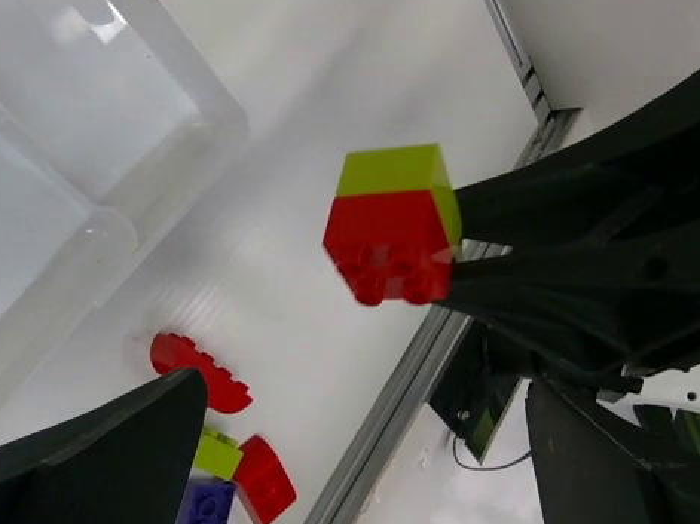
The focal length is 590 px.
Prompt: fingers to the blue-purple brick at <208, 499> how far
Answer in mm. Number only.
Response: 265

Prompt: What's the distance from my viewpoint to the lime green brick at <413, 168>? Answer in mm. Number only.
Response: 180

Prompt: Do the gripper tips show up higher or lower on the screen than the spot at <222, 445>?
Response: higher

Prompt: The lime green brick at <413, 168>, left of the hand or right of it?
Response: right

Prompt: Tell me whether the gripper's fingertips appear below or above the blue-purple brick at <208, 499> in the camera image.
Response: above

